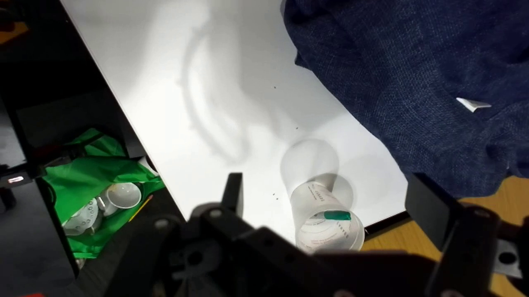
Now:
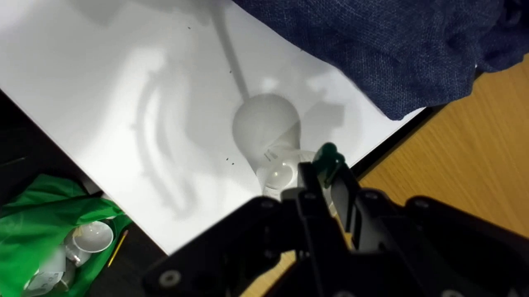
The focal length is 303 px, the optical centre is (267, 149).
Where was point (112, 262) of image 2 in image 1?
[132, 219]
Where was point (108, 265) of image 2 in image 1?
[129, 221]
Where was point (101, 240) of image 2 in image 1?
[128, 198]
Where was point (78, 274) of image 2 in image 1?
[104, 222]
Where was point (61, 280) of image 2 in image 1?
[91, 226]
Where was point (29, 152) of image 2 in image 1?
[87, 106]
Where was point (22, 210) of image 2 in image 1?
[71, 158]
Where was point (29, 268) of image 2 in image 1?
[69, 210]
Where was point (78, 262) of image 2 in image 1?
[106, 212]
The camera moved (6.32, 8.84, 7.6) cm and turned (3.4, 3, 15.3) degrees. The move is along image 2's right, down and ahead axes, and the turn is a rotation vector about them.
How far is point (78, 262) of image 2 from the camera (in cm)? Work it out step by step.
Match in image 1: (106, 212)
Lens distortion: small
With the camera's turn undone = (106, 212) rotated by (-3.4, -3, -15.3) degrees = (108, 278)
Disparity in x = 108 - 78 = 30 px
Pixels from centre = 108 - 267 = -159 px
Depth = (focal length * move right - pixels from centre * move ahead) / disparity = (303 * 6.32 - (-159) * 7.6) / 30 = (1914.96 - (-1208.4)) / 30 = 3123.36 / 30 = 104.1 cm
